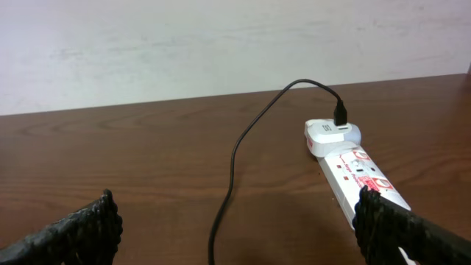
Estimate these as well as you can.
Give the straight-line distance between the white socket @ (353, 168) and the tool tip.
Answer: 10.5 inches.
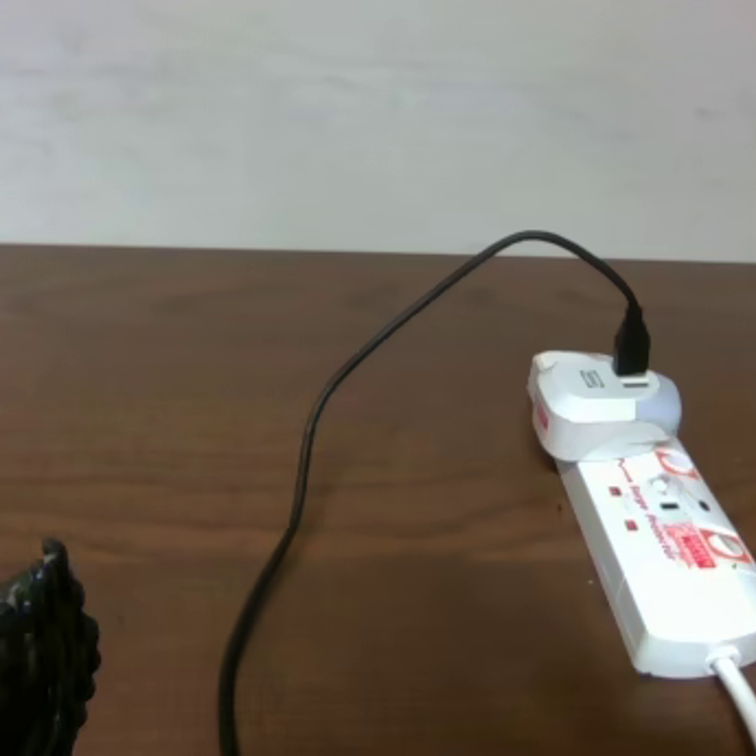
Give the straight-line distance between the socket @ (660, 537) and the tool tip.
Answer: 9.6 inches.
